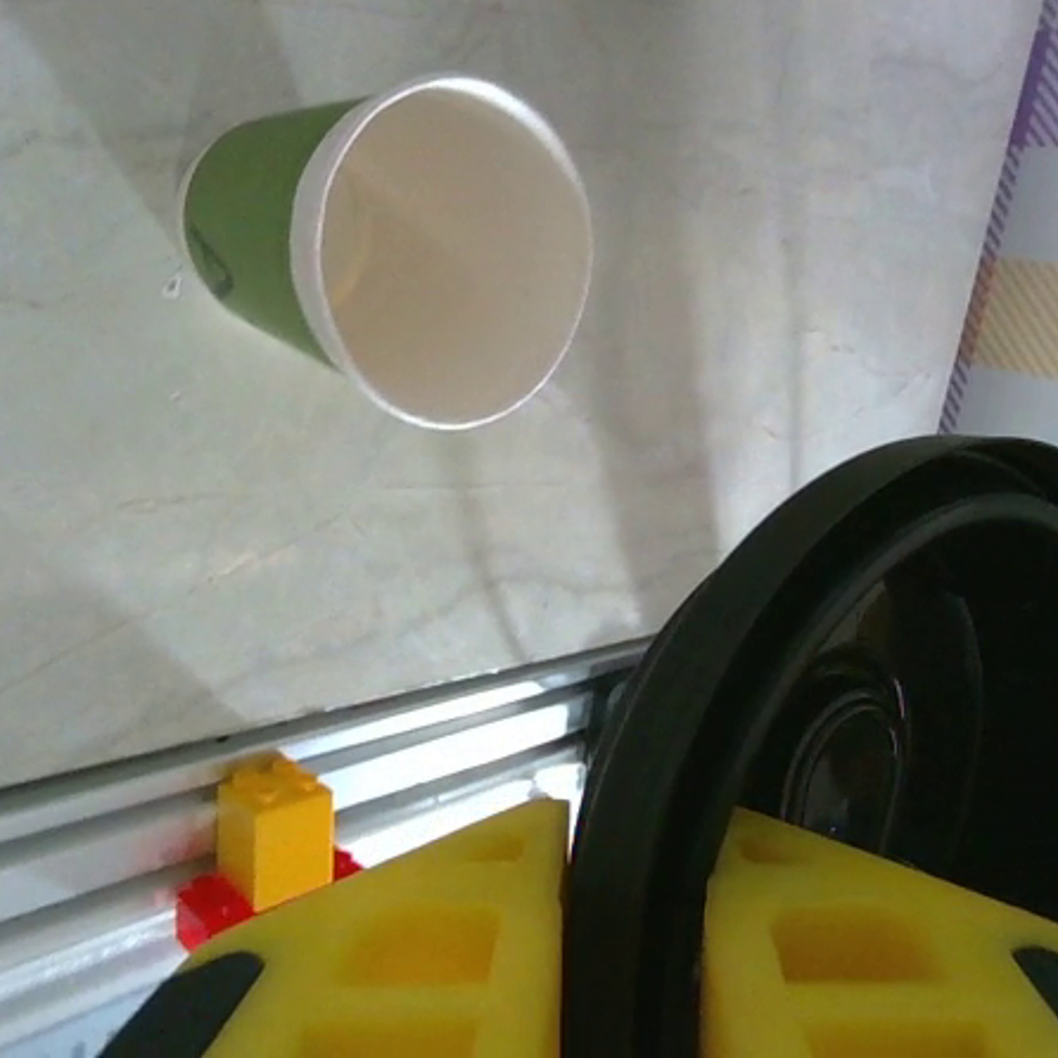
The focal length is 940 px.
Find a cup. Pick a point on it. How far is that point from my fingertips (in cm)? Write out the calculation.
Where the fingertips would meet: pixel (622, 844), depth: about 9.3 cm
Cup: pixel (399, 233), depth: about 31.1 cm
Forward = object depth - fingertip depth = 31.1 - 9.3 = 21.8 cm
Right of the fingertips: about -7.3 cm
Down from the fingertips: about -12.2 cm
Straight-line distance = sqrt(forward^2 + right^2 + down^2) = sqrt(21.8^2 + (-7.3)^2 + (-12.2)^2) = 26.0 cm
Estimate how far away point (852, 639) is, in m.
0.108
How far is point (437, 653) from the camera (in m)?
0.416
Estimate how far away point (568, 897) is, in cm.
7.4
